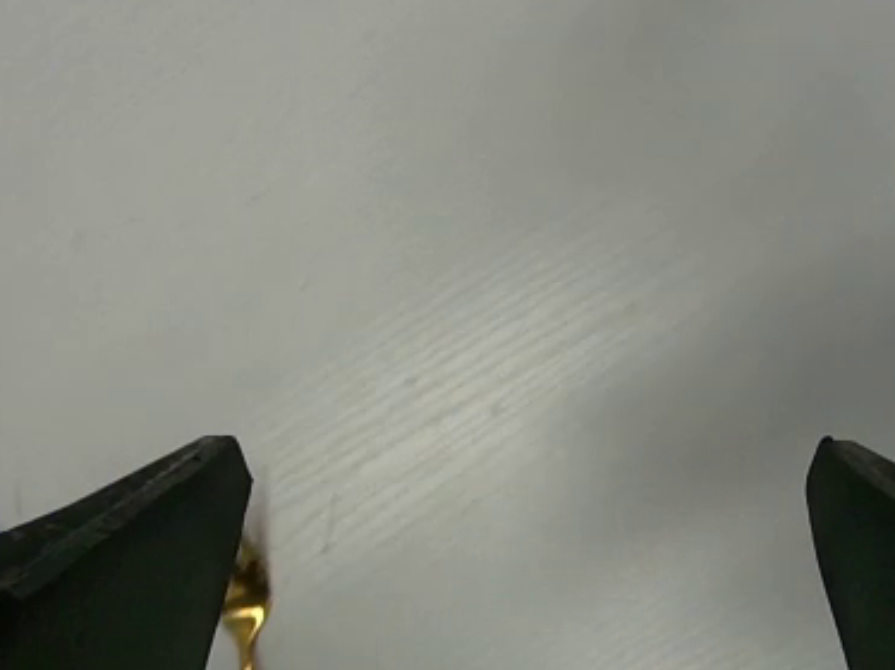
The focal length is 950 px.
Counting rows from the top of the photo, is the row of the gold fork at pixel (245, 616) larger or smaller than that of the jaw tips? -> Larger.
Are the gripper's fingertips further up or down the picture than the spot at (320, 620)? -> Up.
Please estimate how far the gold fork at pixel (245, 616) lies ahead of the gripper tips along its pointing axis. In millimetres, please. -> 51 mm.
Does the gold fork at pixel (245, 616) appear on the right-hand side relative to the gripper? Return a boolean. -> False
